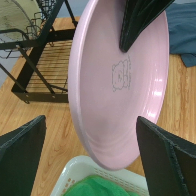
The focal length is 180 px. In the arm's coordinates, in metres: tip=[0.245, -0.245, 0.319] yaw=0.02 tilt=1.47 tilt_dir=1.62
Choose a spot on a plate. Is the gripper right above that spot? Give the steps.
Plate: at (119, 81)
Where the gripper would land: (90, 121)
Gap right in the image ≈ 0.024 m
Gap up in the image ≈ 0.061 m
Image right, in the arm's axes = (cos(yaw), sin(yaw)) = (cos(0.02), sin(0.02)) = (1.000, 0.020)
Image up, in the arm's axes = (-sin(yaw), cos(yaw)) = (-0.020, 1.000)
Move = gap right × image right + gap up × image up = 0.024 × (1.000, 0.020) + 0.061 × (-0.020, 1.000) = (0.023, 0.061) m
Target = tip + move = (0.245, -0.245) + (0.023, 0.061) = (0.268, -0.184) m
Length of the move = √(0.023² + 0.061²) = 0.065 m
Lined up (within 0.02 m)? 0.065 ≥ 0.02, so no
